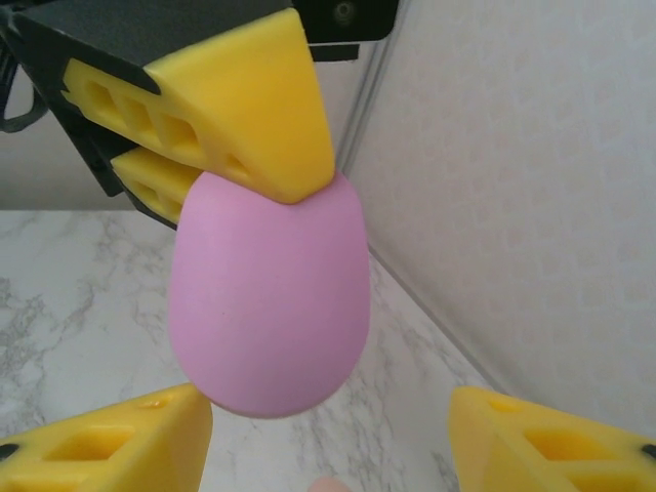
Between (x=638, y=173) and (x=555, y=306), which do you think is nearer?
(x=638, y=173)

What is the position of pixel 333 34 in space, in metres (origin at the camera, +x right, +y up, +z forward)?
(0.002, 0.086, 0.163)

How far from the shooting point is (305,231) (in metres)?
0.083

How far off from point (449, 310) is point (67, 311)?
22.77 inches

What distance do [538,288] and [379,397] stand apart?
0.272 meters

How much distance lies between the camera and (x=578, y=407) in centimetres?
52.9

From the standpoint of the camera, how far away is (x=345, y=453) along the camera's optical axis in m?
0.441

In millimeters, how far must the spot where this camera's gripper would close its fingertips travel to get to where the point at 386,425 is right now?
440

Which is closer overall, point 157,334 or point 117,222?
point 157,334

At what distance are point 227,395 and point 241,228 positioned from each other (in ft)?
0.105

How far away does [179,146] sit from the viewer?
84 mm

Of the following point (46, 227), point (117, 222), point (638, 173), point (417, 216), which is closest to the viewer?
point (638, 173)

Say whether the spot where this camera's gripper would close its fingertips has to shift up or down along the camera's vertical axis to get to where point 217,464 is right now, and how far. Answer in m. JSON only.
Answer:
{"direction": "down", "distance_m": 0.180}

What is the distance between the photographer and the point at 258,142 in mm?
74

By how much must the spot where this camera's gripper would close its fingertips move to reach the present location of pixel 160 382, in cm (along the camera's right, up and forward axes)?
(-19.1, -11.8, 35.3)

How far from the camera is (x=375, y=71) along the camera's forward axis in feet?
2.627

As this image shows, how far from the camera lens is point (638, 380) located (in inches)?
18.47

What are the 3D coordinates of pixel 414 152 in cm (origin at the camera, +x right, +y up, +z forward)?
(15.9, 17.5, 74.9)

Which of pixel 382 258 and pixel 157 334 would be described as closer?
pixel 157 334

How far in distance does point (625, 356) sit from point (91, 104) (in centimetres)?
58.8

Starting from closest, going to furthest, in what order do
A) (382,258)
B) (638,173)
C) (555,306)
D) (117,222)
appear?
1. (638,173)
2. (555,306)
3. (117,222)
4. (382,258)

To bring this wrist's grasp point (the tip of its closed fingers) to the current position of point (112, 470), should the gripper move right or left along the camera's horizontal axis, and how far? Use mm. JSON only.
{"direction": "left", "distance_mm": 32}

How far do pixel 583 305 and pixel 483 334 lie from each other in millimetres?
171

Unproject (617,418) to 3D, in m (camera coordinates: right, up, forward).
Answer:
(0.356, -0.214, 0.490)

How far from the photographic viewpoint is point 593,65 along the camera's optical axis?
0.481 metres

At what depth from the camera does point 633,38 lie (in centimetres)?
44.6

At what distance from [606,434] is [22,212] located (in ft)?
2.467
